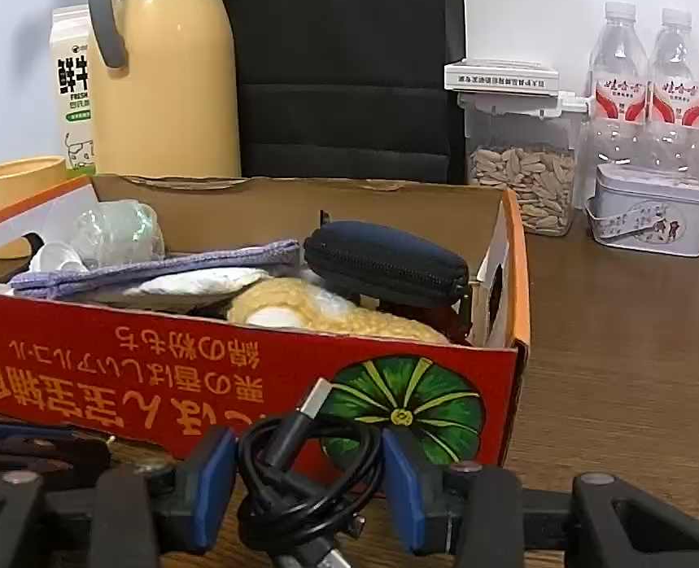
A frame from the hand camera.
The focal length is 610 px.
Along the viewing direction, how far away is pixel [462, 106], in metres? 0.523
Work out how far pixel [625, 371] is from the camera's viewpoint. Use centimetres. 30.7
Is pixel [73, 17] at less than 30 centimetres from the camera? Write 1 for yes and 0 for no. 0
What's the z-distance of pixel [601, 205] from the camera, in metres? 0.501
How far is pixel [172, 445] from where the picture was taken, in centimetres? 23.4
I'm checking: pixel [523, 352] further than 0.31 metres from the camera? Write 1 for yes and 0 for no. 0
